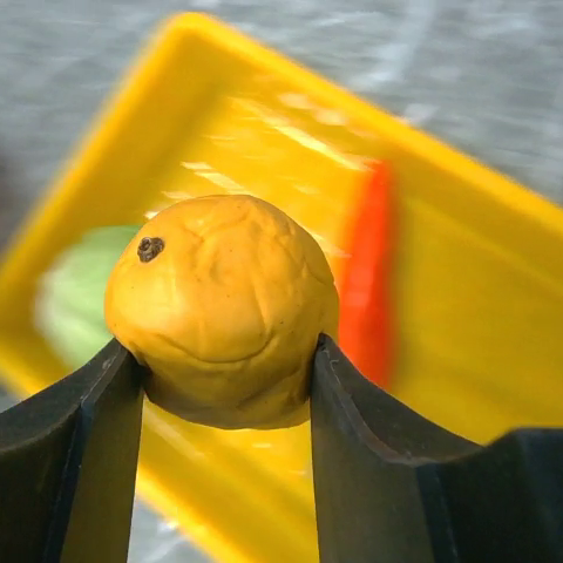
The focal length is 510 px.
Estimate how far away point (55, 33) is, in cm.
39.3
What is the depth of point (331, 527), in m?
0.103
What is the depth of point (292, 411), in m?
0.132
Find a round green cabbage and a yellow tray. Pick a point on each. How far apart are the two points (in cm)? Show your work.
Round green cabbage: at (70, 321), depth ≈ 26.9 cm
Yellow tray: at (561, 333), depth ≈ 29.6 cm
Offset across the image ≈ 27.7 cm
Depth offset = 29.6 - 26.9 = 2.7 cm
Straight-line distance = sqrt(offset across the image^2 + depth offset^2) = sqrt(27.7^2 + 2.7^2) = 27.8 cm
